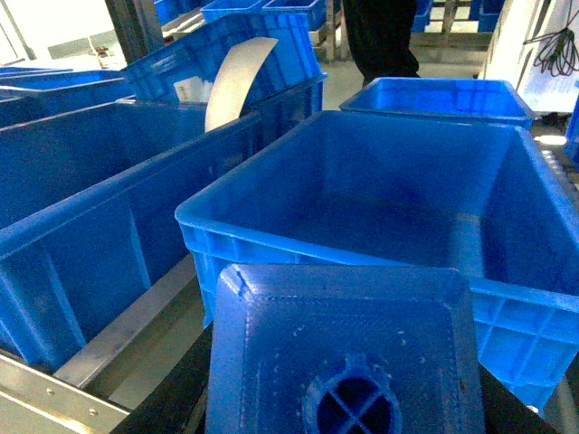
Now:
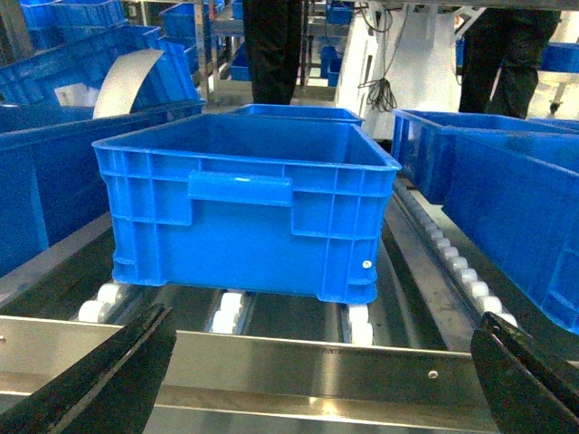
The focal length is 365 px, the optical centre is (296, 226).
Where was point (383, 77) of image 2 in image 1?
[565, 27]
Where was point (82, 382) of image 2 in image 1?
on the gripper
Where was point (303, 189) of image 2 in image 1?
hidden
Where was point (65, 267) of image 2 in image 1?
[161, 319]
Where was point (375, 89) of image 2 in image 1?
[550, 46]
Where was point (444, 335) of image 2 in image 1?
out of view
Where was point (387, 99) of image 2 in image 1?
[566, 58]
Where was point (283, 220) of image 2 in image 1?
hidden
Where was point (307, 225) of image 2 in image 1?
hidden
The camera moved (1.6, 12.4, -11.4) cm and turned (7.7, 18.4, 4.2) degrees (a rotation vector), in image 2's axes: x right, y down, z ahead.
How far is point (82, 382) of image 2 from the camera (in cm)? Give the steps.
In image 1: it moves with the camera, so can't triangulate
Estimated depth: about 7.2 cm
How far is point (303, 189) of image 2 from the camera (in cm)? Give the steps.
In image 1: hidden, so can't triangulate
Estimated depth: about 36.5 cm
